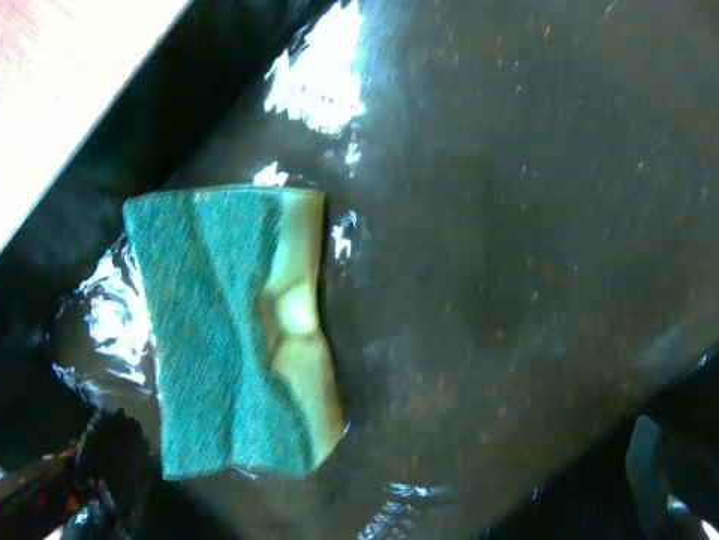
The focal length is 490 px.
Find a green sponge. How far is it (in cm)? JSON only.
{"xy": [225, 240], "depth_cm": 14.3}
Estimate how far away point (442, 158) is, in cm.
15.8
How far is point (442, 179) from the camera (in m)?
0.16
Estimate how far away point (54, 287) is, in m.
0.17
